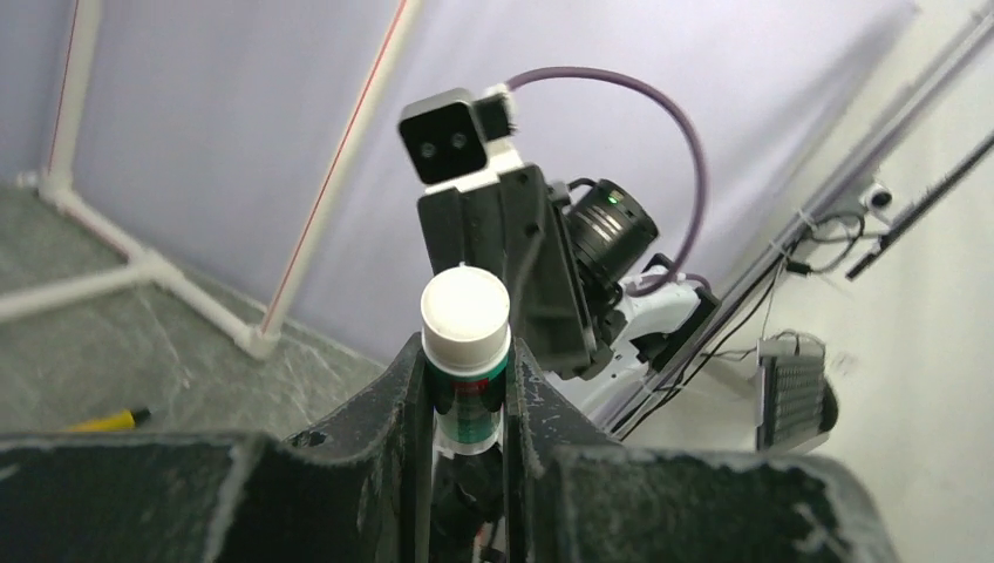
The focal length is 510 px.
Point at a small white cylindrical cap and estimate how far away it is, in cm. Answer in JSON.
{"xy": [464, 298], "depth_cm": 9.9}
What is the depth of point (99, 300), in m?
0.632
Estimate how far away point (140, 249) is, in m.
0.706
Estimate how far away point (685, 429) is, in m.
1.139
